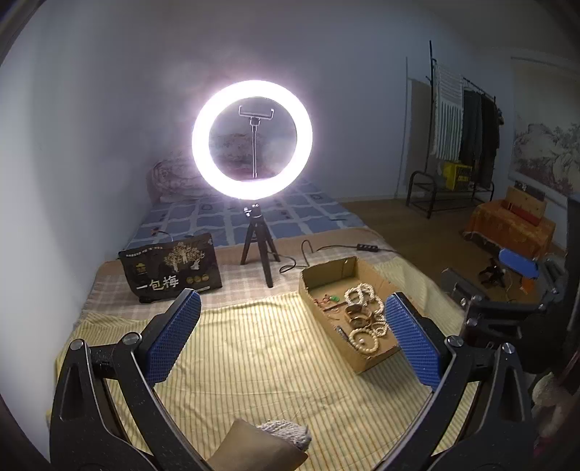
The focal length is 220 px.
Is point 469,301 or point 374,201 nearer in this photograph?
point 469,301

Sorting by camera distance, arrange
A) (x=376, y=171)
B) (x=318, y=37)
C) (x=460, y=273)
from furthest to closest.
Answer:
(x=376, y=171) → (x=318, y=37) → (x=460, y=273)

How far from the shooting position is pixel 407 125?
6.228ft

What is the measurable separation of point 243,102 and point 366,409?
0.60 m

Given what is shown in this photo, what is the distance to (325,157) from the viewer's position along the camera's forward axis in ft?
6.09

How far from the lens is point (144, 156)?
97.6 centimetres

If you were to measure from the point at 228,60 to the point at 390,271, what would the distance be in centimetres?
173.4

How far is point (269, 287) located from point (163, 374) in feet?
1.58

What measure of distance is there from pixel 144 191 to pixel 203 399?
1.07 meters

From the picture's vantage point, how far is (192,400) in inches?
10.32

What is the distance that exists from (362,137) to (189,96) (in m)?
1.50

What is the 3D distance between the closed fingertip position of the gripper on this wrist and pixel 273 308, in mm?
369

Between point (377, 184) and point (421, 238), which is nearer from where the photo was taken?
point (421, 238)

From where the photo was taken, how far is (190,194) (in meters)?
1.16

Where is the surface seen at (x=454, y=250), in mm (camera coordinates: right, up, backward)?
(1166, -154, -1281)

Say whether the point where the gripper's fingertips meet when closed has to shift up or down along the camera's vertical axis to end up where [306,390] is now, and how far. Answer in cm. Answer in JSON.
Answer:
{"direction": "down", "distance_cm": 23.1}

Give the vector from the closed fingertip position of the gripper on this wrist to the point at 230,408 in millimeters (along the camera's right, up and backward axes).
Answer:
(-96, -250, -130)

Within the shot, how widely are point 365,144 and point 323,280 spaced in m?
1.75

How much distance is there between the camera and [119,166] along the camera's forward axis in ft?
2.32

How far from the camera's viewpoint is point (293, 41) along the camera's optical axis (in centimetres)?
132.8

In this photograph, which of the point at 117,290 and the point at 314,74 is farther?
the point at 314,74

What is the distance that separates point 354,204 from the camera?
2.09 metres

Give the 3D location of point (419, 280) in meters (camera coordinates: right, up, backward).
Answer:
(0.353, -0.141, -0.529)

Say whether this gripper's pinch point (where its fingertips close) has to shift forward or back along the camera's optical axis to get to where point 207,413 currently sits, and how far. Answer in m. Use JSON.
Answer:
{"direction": "forward", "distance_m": 0.115}

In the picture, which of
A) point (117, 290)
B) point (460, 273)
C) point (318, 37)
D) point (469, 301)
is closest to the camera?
point (469, 301)

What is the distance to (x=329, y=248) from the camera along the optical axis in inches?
27.79

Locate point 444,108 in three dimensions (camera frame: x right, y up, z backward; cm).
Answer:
(140.6, 110.6, -146.3)
